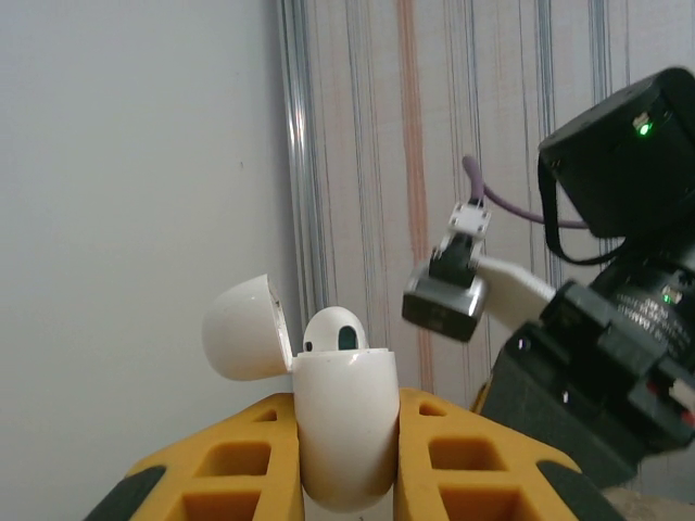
Operator: Give me the range from the camera to the point at (377, 446). No need to be exact. Reply in plain English.
Robot: I'd say 7cm.
Operator: Give me the depth of the point at (180, 317). No need to be exact. Reply in plain English.
Robot: Somewhere near 73cm.
Operator: the point at (411, 492) further from lens than the point at (169, 70)
Write 1 for yes and 0 for no.
Robot: 0
Operator: is the point at (154, 293) further away than 30cm from cam
Write 1 for yes and 0 for no.
Robot: 1
Operator: From the camera, how far is the point at (445, 330)? No need to be exact. Reply in plain English.
Robot: It's 23cm away.
Operator: Need depth of the point at (230, 87) from the camera. No need to be exact. Reply in plain English.
Robot: Somewhere near 82cm.
